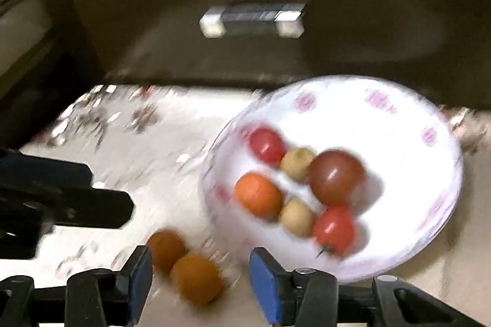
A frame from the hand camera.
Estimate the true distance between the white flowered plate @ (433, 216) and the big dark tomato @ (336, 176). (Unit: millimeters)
approx. 67 millimeters
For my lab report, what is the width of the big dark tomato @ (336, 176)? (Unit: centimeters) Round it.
approx. 4 centimeters
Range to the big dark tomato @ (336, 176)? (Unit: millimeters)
approx. 219 millimeters
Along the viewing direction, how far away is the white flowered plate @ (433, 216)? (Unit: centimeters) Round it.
approx. 19 centimeters
